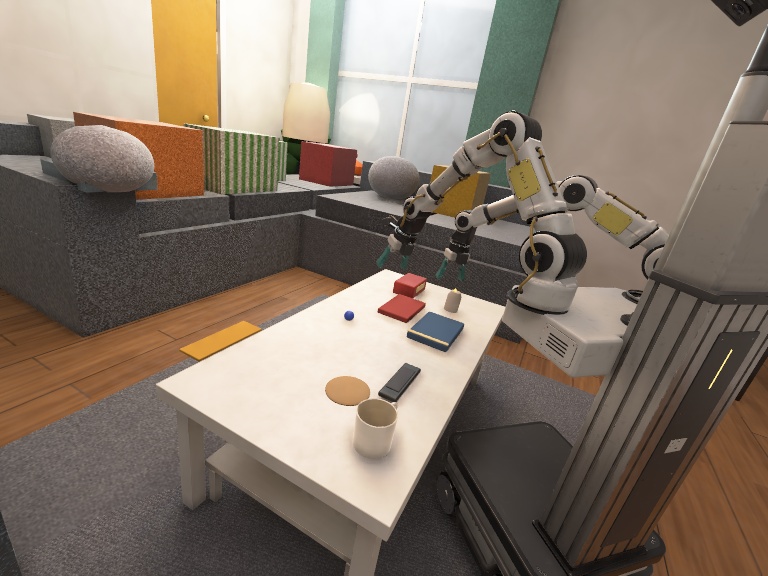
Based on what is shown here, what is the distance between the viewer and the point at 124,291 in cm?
182.0

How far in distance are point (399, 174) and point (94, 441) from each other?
247.5 cm

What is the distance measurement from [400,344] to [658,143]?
288.3 centimetres

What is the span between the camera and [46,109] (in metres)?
2.15

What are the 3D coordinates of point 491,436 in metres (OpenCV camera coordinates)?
(0.335, 0.463, 1.143)

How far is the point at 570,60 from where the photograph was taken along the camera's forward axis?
291.2cm

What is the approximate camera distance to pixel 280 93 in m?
4.04

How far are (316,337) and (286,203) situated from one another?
181.8cm

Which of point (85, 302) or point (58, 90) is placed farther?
point (58, 90)

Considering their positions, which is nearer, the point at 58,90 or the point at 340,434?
the point at 340,434

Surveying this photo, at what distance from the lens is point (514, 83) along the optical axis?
9.808 feet

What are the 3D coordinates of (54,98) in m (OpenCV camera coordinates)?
(-1.943, -1.117, 2.162)

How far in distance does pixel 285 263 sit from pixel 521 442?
2.21 metres

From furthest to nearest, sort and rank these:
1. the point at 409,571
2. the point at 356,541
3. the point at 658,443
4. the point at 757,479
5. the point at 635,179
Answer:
1. the point at 635,179
2. the point at 757,479
3. the point at 409,571
4. the point at 356,541
5. the point at 658,443

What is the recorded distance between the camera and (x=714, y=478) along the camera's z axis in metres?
1.50

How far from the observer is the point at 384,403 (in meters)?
0.82

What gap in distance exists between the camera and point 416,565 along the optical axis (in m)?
0.99

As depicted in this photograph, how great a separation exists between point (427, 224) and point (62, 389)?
202.6 cm

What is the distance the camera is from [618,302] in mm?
883

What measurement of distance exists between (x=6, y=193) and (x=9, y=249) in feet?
1.03

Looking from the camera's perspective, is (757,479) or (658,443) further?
(757,479)

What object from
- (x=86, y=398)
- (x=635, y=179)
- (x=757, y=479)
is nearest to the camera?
(x=86, y=398)

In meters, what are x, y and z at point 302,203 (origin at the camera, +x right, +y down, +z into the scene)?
(-0.648, -0.672, 2.914)
